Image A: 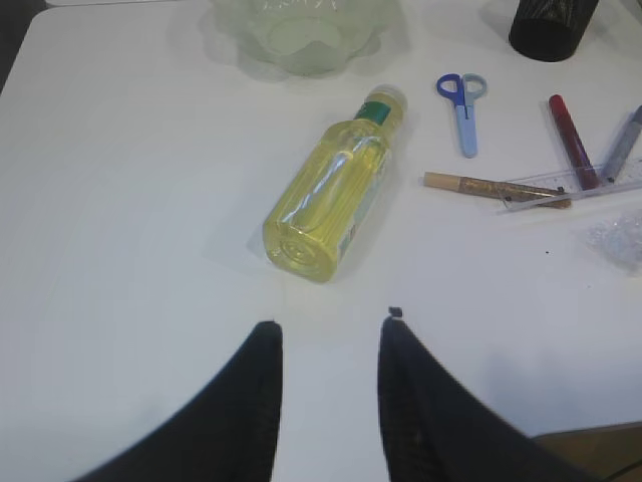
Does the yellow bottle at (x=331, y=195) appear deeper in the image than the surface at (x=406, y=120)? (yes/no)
no

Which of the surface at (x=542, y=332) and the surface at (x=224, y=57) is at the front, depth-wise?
That's the surface at (x=542, y=332).

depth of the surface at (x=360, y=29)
It's about 59.3 cm away.

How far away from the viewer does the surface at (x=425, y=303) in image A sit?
The surface at (x=425, y=303) in image A sits about 38.7 cm away.

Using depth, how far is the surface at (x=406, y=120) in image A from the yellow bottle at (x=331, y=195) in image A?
17.9 cm

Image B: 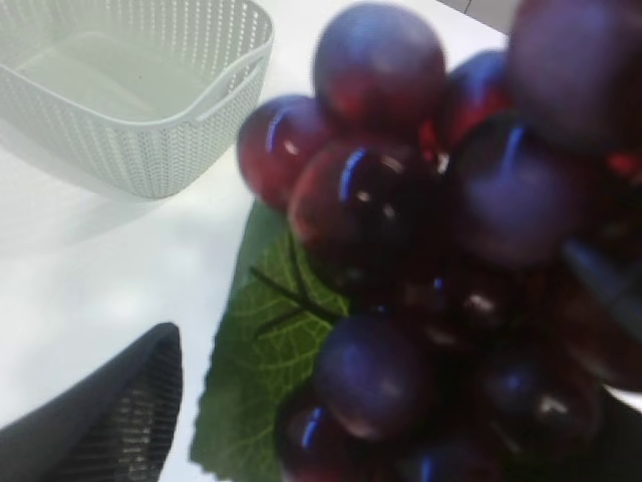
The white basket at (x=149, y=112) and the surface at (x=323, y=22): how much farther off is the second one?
My estimate is 10.6 cm.

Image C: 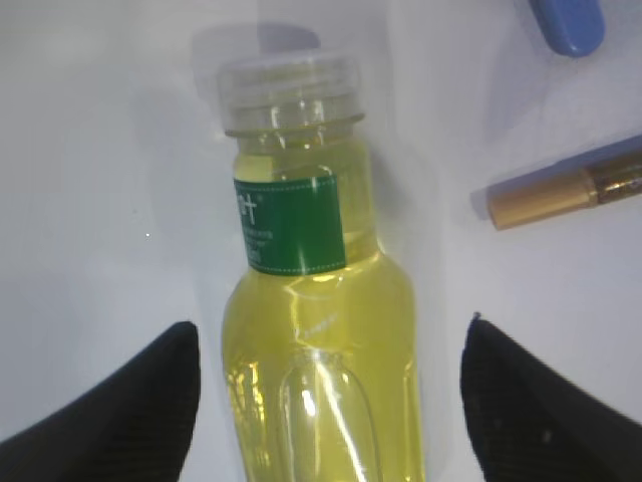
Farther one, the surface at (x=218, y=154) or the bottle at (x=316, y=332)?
The surface at (x=218, y=154), it's more distant.

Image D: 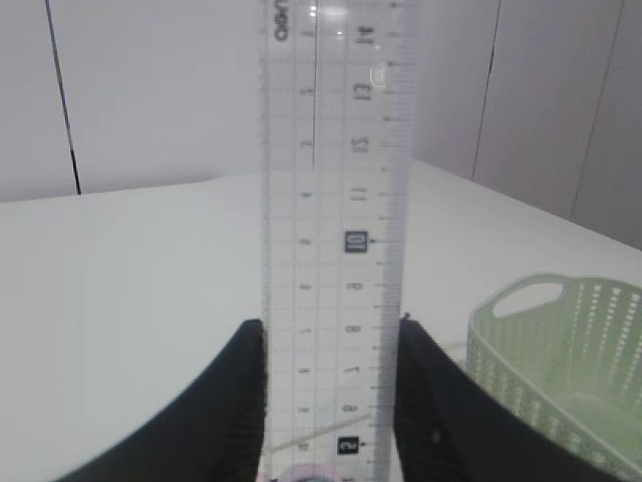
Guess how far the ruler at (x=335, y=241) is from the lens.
Roughly 10.5 cm from the viewpoint.

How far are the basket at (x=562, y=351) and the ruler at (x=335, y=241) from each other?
approx 32.4 cm

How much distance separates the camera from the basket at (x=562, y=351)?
Close to 36.4 cm.

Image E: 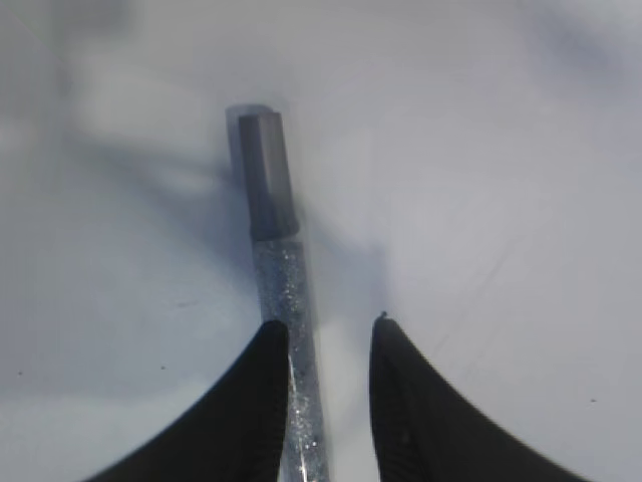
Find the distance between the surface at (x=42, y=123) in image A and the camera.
That's 50.8 cm.

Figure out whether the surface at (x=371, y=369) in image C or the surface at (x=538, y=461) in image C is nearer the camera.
Closer: the surface at (x=538, y=461) in image C

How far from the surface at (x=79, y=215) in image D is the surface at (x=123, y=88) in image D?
approx 21.6 cm

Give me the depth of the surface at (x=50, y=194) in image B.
About 33.8 cm from the camera.

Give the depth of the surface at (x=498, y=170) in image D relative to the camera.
Maybe 111.7 cm.

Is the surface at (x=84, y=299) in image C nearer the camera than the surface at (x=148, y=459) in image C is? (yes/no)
no

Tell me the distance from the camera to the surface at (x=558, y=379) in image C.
That's 9.0 cm.

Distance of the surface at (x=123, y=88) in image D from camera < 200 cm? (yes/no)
yes

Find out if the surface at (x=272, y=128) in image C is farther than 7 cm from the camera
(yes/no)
yes

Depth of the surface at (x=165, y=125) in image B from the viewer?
27.7 cm from the camera.

